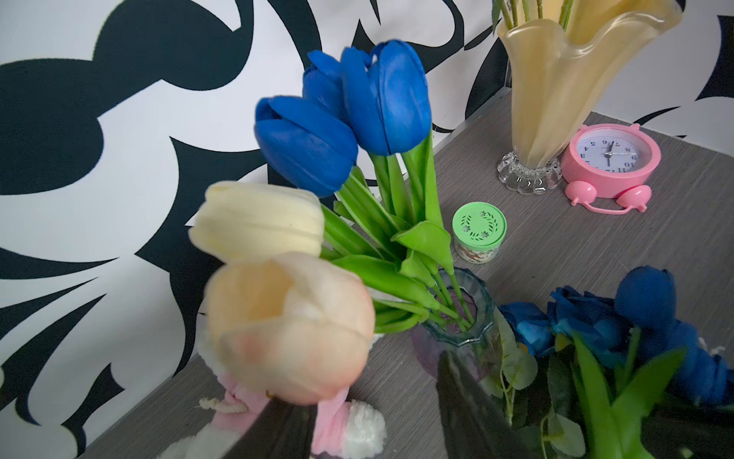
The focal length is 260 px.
Switching this landscape shot to portrait by rotating it 90 degrees to the right, is the plush toy below or above the yellow vase at (567, 64)?
1. above 2. below
1
In the camera view, does sliding the yellow vase at (567, 64) toward the plush toy mean moving it right or left?
1. left 2. right
1
With y pointing up, when moving the mouse from the plush toy to the small purple vase at (470, 343), is the vertical offset positive or negative?
1. negative 2. positive
2
